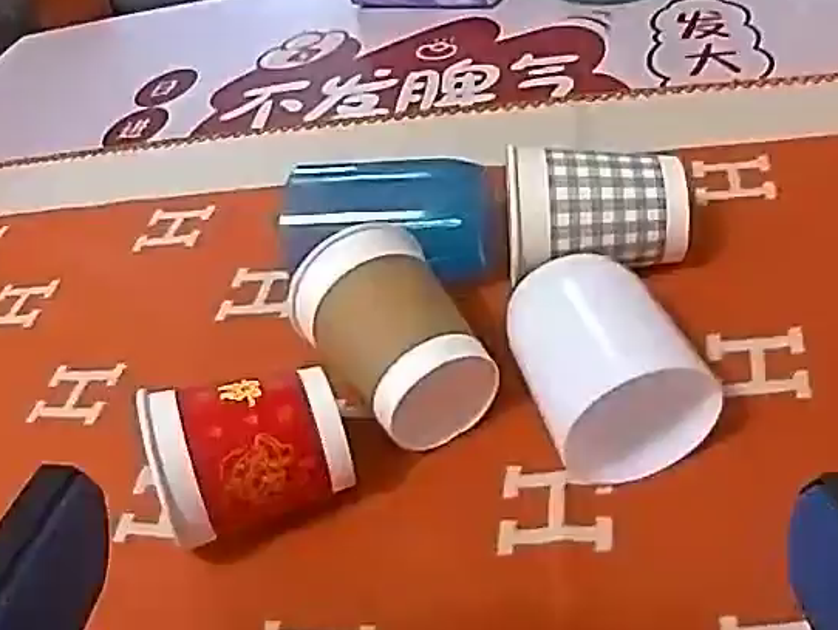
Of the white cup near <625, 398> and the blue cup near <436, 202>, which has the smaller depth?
The white cup is nearer the lens.
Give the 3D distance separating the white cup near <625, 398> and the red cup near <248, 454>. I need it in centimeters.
Looks like 15.5 cm.
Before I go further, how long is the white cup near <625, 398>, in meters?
It's 0.106 m long.
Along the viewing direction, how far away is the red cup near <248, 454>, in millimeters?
378 mm from the camera.
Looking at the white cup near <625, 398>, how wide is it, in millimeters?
About 66 mm.
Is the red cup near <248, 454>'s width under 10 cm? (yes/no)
Yes
